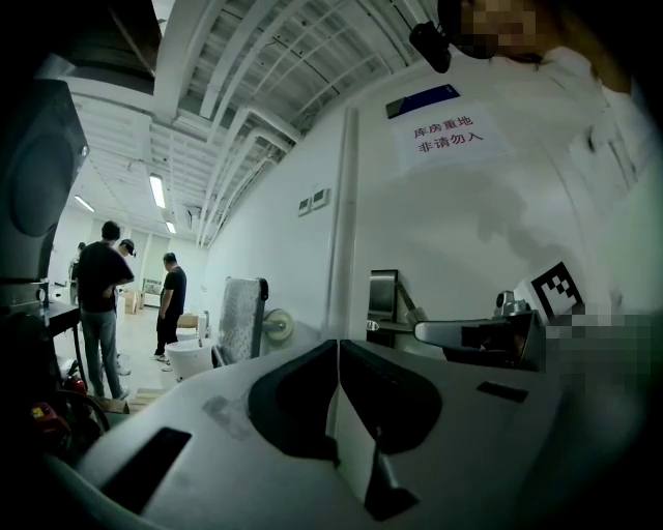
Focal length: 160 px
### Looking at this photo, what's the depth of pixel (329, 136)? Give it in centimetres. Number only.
74.8

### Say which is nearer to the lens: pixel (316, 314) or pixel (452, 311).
pixel (452, 311)

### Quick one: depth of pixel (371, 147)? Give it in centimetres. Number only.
48.6

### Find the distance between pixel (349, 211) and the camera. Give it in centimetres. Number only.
50.4

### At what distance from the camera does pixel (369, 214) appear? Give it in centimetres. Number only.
44.4

